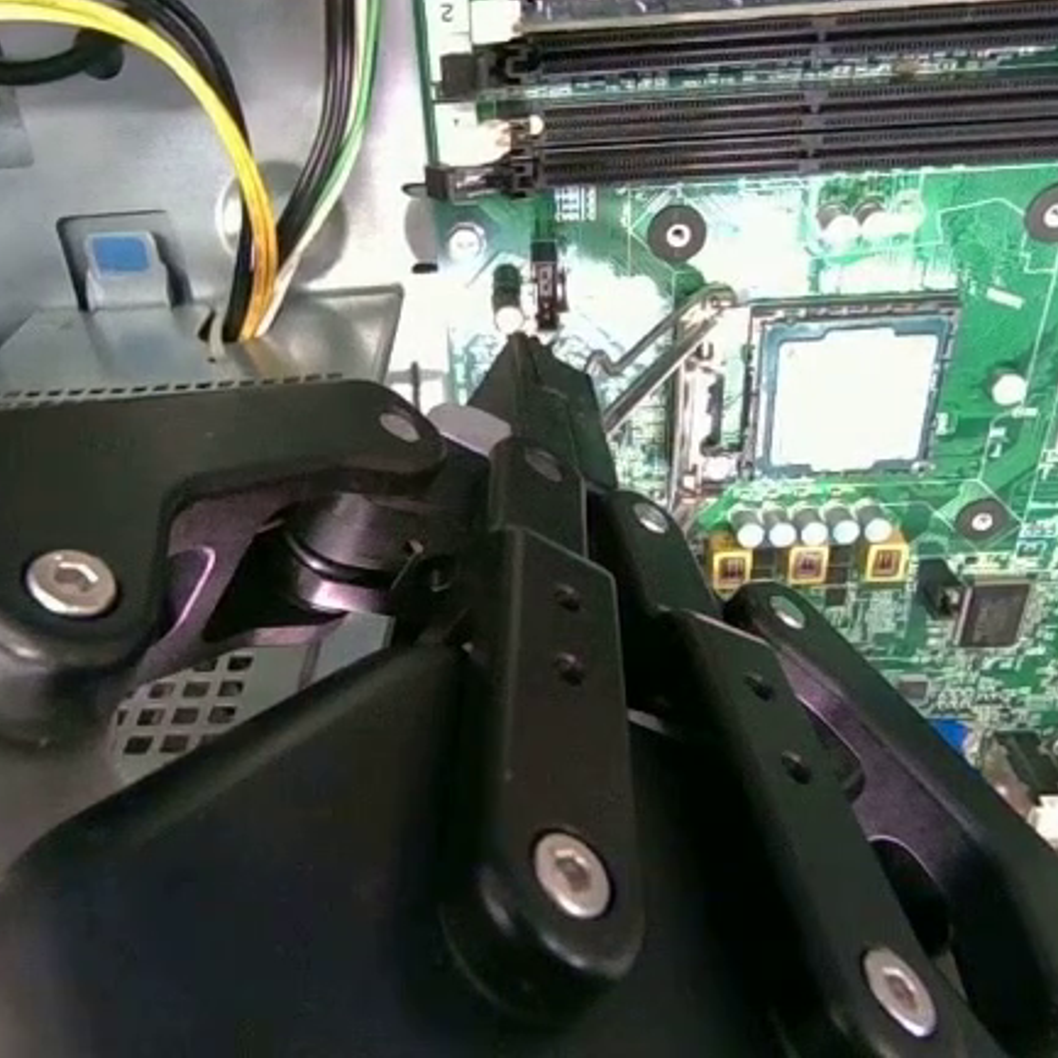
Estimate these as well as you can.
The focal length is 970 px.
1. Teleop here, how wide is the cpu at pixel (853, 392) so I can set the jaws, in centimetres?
3.8 cm
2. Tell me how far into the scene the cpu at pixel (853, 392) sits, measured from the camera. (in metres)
0.209 m
